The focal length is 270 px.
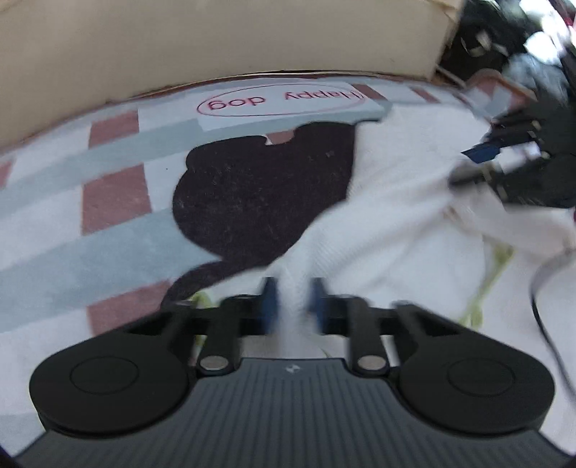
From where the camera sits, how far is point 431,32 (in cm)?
47.8

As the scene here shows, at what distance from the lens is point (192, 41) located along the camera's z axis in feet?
0.99

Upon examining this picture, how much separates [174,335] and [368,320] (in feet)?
0.20

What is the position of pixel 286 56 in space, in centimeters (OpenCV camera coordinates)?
(-0.2, -28.7, 39.1)

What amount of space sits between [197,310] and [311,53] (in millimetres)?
470

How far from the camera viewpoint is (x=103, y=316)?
14.6cm

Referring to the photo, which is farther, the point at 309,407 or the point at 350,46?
the point at 350,46

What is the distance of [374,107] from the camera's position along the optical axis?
396mm

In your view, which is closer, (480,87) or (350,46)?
(350,46)

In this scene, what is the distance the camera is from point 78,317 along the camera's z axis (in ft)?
0.46

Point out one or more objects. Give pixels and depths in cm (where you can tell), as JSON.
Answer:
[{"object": "patterned rug", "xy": [107, 201], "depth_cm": 20.4}, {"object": "cream-white knit garment", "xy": [406, 215]}]

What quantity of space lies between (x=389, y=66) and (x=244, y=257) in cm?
58.3

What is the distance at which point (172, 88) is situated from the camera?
0.34 m

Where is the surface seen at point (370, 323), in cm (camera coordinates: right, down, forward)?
(2.7, 3.1, 8.3)

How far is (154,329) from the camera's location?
0.256ft

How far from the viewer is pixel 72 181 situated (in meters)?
0.21

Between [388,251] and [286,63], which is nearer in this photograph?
[388,251]

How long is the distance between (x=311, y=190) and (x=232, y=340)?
0.19 meters
